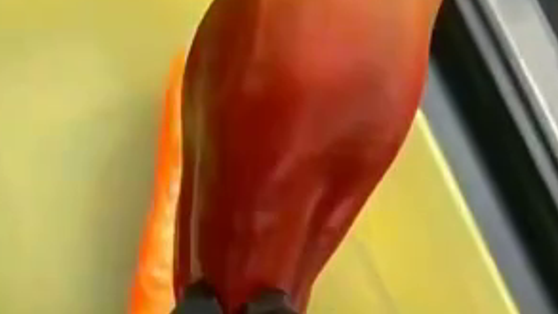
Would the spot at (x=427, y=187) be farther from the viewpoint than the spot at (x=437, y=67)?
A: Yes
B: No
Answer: B
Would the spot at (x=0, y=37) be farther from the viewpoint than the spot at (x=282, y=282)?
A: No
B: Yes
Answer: B
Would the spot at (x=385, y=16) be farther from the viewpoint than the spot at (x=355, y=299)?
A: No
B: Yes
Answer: A
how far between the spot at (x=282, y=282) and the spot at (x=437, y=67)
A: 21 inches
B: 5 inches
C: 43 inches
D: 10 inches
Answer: D
